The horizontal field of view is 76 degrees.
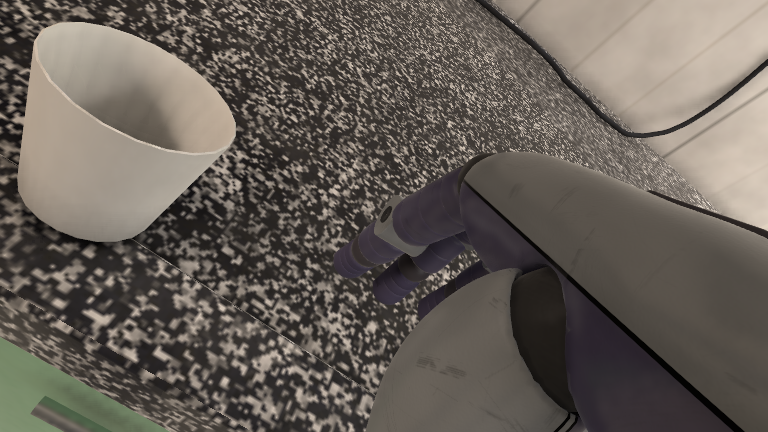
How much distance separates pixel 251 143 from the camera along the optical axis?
43.2 centimetres

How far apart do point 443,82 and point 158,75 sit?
494 millimetres

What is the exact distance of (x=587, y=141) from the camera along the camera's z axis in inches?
38.90

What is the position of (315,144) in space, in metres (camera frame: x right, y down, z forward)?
(-0.067, -0.070, 0.482)

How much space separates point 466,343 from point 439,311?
10 millimetres

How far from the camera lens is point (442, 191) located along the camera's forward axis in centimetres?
14.8

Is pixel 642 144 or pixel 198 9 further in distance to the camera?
pixel 642 144

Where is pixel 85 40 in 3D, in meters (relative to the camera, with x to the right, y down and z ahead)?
(-0.170, -0.100, 0.280)

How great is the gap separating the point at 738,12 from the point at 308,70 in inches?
41.12

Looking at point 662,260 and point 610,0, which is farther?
point 610,0

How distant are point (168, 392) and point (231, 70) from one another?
306 millimetres

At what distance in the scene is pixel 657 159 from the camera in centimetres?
124.0

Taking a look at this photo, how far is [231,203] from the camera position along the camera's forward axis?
0.383m

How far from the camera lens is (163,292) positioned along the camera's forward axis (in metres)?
0.303

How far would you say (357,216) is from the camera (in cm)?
46.1

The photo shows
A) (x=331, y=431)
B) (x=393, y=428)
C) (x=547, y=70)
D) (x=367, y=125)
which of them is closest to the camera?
(x=393, y=428)

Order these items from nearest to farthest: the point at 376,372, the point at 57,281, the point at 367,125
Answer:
the point at 57,281 → the point at 376,372 → the point at 367,125

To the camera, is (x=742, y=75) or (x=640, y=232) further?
(x=742, y=75)

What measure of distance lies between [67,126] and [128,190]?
0.140 ft

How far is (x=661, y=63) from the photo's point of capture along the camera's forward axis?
1.173 m

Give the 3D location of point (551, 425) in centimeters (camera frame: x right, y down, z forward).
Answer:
(2.6, 3.3, 7.8)

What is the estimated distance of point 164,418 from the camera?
30.2 cm

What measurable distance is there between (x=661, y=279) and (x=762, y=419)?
20 millimetres
